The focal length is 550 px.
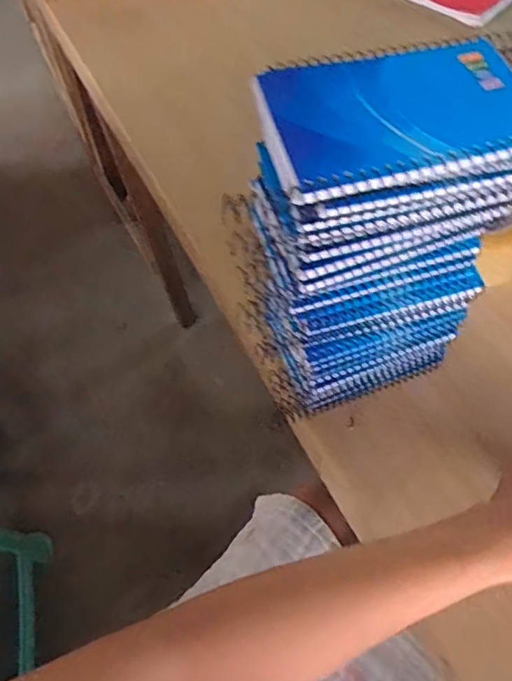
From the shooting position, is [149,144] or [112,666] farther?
[149,144]

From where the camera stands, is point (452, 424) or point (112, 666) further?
point (452, 424)

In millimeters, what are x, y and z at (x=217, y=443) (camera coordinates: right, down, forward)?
(-105, 281, 1497)

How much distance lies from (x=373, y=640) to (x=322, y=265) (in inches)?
8.55

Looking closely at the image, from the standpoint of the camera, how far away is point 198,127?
1.27m

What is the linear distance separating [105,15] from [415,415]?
90.4 cm

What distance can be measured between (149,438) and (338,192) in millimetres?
1359

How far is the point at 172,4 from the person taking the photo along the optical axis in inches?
38.88

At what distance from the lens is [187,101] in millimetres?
1210

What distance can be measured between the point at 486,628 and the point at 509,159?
33.6 centimetres

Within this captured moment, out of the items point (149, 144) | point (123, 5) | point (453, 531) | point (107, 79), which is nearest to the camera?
point (453, 531)

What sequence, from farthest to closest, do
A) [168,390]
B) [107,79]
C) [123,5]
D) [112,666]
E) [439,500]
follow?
[168,390], [107,79], [123,5], [439,500], [112,666]

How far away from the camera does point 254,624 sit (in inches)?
12.05

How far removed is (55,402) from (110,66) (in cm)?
90.2

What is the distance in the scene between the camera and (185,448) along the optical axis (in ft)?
4.94

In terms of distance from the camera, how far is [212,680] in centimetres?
29.0

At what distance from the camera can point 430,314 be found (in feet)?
1.31

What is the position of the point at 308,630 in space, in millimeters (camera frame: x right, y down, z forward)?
(30, 162, 309)

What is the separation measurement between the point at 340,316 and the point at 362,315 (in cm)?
1.6

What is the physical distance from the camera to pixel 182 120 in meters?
1.25

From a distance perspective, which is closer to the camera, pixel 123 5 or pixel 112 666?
pixel 112 666

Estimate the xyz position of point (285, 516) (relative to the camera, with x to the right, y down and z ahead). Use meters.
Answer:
(0.035, 0.206, 0.645)

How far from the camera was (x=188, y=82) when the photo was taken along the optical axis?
1.17 m
